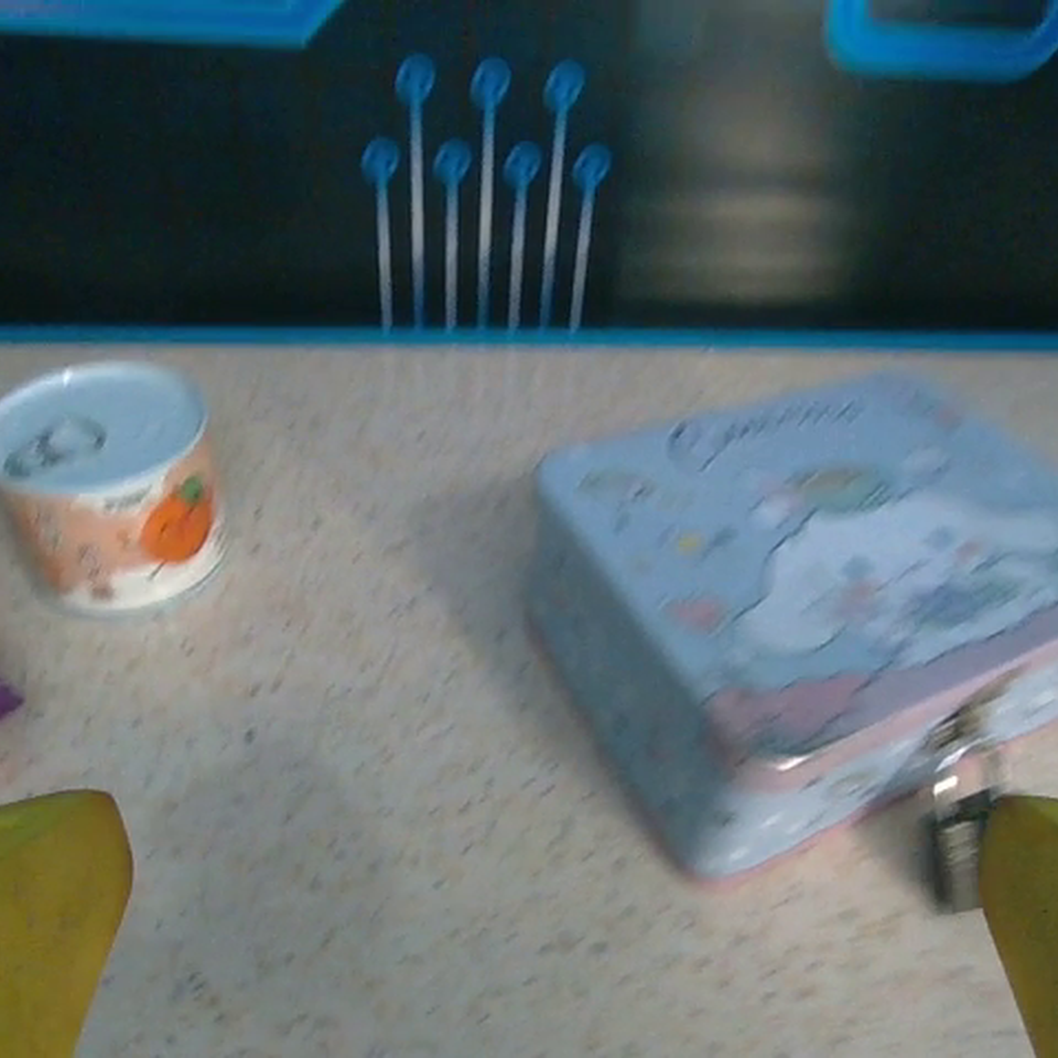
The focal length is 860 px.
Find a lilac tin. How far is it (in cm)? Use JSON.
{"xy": [774, 585], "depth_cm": 24.9}
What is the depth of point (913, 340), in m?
0.534
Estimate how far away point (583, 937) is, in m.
0.244
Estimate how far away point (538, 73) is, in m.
0.426
